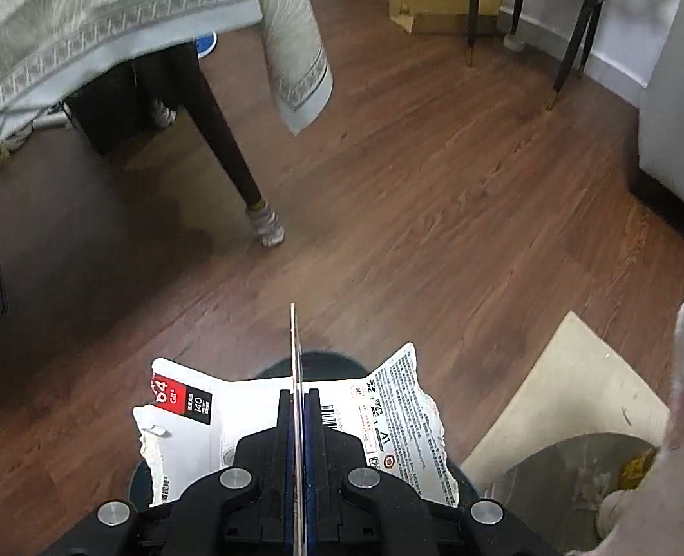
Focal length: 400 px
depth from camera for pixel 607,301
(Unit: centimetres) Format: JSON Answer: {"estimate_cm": 64.8}
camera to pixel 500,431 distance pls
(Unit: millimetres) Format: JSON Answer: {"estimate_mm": 528}
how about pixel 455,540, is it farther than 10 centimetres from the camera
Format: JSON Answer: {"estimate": false}
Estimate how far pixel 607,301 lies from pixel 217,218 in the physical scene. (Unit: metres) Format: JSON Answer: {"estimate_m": 0.790}
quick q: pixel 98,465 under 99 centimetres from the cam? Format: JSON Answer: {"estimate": true}
